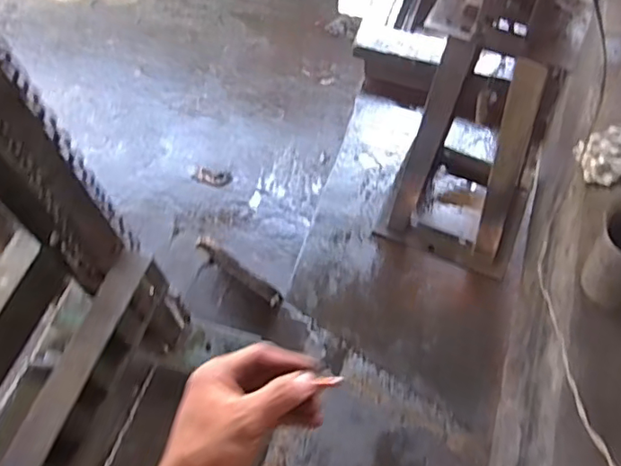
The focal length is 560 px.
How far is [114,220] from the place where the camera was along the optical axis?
3.586 feet

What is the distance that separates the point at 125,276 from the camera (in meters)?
1.128

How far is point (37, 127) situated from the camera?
0.832 m

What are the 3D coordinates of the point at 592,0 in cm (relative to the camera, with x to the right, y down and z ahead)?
(61.6, -50.6, 116.4)

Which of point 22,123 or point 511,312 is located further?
point 511,312

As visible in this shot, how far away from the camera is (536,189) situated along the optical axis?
1.879m

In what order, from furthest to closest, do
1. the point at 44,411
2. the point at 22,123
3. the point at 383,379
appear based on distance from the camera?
the point at 383,379 > the point at 44,411 > the point at 22,123

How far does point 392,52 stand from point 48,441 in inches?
66.31

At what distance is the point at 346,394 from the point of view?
1.530 meters

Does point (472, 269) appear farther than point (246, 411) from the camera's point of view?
Yes

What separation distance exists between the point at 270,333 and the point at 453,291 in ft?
1.888

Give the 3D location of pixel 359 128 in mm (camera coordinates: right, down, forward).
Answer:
(186, -390, 2070)

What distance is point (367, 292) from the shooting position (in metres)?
1.713

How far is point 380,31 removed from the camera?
6.978ft

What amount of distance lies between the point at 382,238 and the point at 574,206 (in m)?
0.679

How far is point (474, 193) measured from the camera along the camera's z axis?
190.9cm

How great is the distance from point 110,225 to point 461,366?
102.8 centimetres

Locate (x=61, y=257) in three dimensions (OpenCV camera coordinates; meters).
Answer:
(-0.503, 0.051, 1.183)

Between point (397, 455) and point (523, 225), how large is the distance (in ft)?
2.833

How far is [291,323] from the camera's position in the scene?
167.5 cm

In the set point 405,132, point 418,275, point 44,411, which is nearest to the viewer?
point 44,411

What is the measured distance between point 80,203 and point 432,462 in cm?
107.2

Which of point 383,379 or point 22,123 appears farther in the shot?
point 383,379
